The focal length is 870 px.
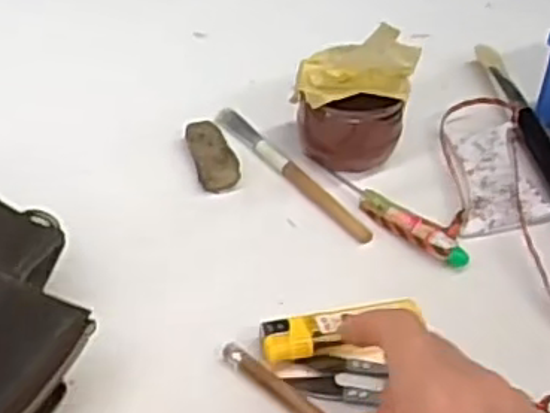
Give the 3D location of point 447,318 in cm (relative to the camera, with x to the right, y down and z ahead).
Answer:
(8.7, 5.7, 43.6)

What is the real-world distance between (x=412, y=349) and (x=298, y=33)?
32.7 cm

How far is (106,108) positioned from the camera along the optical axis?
53.4 centimetres

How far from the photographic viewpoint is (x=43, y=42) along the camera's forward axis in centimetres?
58.4

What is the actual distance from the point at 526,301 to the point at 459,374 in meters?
0.133

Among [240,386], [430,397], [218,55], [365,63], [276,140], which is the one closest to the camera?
[430,397]

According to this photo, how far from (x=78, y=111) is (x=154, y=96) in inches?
1.87

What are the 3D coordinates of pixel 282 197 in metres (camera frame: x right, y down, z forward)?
(0.004, -0.005, 0.486)

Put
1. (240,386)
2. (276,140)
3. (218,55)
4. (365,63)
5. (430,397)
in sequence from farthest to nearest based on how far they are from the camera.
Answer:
(218,55) > (276,140) > (365,63) > (240,386) > (430,397)

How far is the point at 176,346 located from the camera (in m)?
0.415

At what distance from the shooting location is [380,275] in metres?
0.450

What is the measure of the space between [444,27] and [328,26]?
89mm

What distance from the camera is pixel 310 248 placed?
0.462 m

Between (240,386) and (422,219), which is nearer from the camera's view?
(240,386)

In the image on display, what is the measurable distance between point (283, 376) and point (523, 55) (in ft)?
1.041

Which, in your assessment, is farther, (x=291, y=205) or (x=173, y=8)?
(x=173, y=8)

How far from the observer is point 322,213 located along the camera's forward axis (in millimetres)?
479

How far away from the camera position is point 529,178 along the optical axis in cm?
49.6

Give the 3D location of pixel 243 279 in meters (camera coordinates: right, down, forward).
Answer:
(-0.016, 0.037, 0.446)

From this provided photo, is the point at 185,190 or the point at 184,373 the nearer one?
the point at 184,373

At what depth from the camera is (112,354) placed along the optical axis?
41.0 centimetres

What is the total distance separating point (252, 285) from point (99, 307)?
7.5cm

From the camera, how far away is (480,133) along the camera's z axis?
52.6 centimetres
